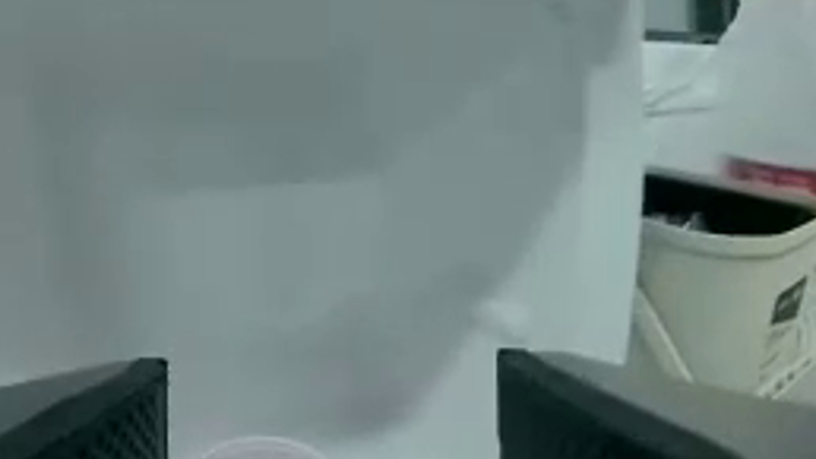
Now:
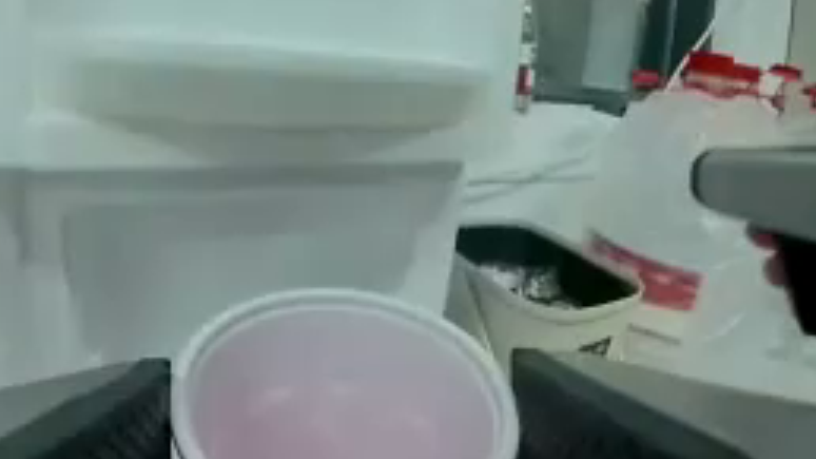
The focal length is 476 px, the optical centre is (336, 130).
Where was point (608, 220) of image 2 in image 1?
[747, 139]
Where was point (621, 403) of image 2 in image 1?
on the gripper
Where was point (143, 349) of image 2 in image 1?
[75, 357]
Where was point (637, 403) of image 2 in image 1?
on the gripper
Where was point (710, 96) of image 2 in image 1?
out of view
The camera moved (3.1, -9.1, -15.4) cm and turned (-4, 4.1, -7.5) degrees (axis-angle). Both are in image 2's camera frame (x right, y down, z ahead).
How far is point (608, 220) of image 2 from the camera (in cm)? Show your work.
Same point in image 1: (747, 139)
Lens distortion: too large to triangulate
Depth ≈ 60.3 cm
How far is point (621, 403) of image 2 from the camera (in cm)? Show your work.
Same point in image 1: it moves with the camera, so can't triangulate
Depth ≈ 7.6 cm
